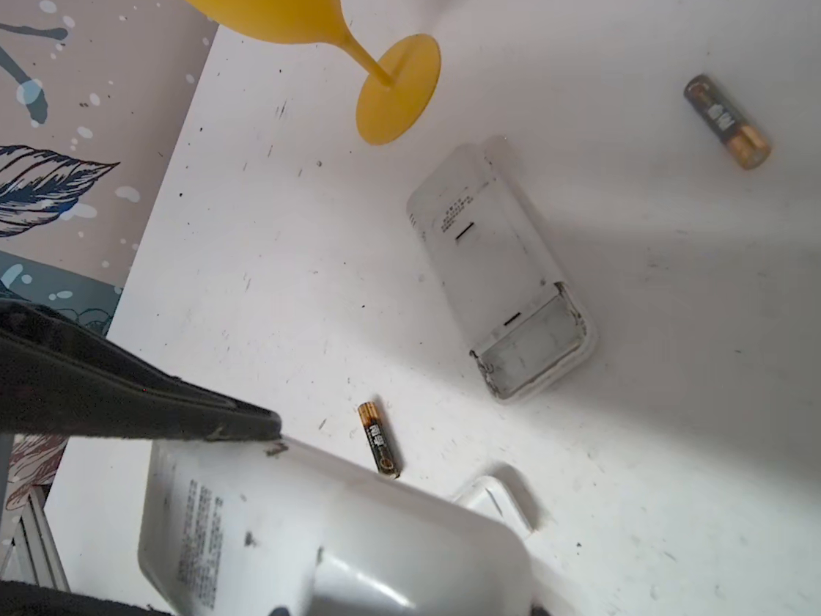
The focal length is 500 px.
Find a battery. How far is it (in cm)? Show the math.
Position in the image: (738, 135)
Edge pixels: (692, 79), (761, 163)
Span in pixels = √((761 − 692)² + (163 − 79)²) = 109 px
Real span ≈ 4.4 cm
Distance from the camera = focal length × real span / span in pixels = 500 × 4.4 / 109 = 20.2 cm
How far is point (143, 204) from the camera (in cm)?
65.3
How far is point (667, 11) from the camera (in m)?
0.22
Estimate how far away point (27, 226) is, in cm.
57.9
